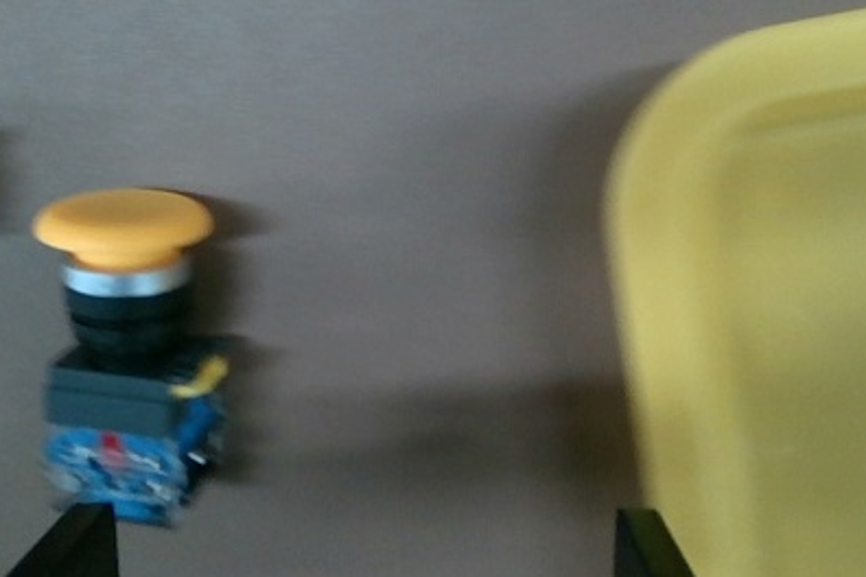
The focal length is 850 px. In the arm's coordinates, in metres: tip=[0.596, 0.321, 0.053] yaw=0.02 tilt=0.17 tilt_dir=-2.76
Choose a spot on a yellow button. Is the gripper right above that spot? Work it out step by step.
Yellow button: at (112, 230)
Spot straight below the gripper: (422, 414)
Gap right in the image ~ -0.066 m
Gap up in the image ~ 0.052 m
Image right, in the arm's axes = (cos(yaw), sin(yaw)) = (cos(0.02), sin(0.02)) = (1.000, 0.020)
Image up, in the arm's axes = (-sin(yaw), cos(yaw)) = (-0.020, 1.000)
Move = gap right * image right + gap up * image up = -0.066 * (1.000, 0.020) + 0.052 * (-0.020, 1.000) = (-0.067, 0.051) m
New position = tip + move = (0.596, 0.321) + (-0.067, 0.051) = (0.529, 0.372) m
Length of the move = sqrt((-0.067)**2 + 0.051**2) = 0.084 m
Lined up (within 0.02 m)? 0.084 >= 0.02, so no
